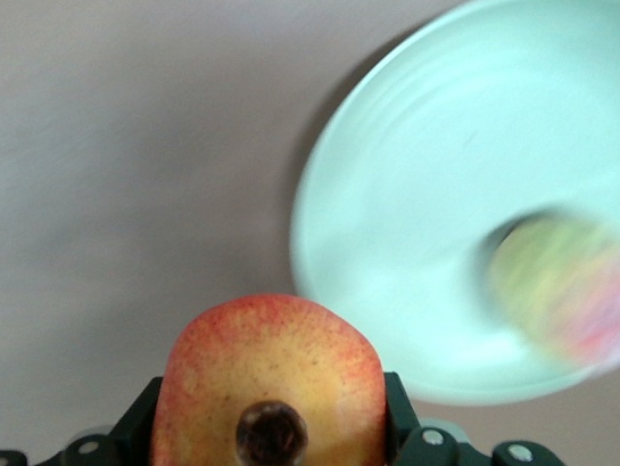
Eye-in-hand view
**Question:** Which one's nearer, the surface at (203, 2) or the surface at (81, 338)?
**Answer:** the surface at (203, 2)

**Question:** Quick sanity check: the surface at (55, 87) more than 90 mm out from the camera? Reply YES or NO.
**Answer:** YES

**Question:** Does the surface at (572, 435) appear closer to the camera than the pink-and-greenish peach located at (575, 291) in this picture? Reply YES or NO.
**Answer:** NO

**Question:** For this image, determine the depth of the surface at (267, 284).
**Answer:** approx. 258 mm

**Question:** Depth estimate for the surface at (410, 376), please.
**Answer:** approx. 268 mm

